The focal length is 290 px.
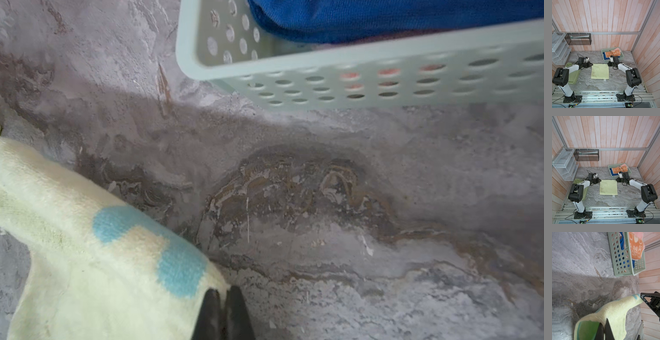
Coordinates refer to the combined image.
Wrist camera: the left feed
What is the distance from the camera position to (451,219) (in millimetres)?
162

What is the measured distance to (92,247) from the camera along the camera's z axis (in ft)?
0.528

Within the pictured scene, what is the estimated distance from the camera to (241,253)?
19.5 cm

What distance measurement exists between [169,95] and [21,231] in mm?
149

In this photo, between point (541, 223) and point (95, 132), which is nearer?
point (541, 223)

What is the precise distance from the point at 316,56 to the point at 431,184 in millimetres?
98

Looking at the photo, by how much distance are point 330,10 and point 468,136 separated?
0.091 metres

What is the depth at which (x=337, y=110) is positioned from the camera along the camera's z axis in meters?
0.185

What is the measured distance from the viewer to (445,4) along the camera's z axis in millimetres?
143

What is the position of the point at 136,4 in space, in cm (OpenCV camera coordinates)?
(-13.8, -15.8, 26.2)

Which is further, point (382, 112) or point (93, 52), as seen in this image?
point (93, 52)

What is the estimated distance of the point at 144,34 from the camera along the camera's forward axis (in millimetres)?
253

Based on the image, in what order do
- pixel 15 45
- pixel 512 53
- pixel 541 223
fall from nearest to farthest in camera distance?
1. pixel 512 53
2. pixel 541 223
3. pixel 15 45

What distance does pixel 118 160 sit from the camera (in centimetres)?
24.3

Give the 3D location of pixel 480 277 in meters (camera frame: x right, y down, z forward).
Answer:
(0.092, 0.044, 0.156)

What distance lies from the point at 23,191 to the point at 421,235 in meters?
0.244

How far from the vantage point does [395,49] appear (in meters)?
0.097

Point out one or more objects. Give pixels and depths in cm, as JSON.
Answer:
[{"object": "towel", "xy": [94, 289], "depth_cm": 20.8}]
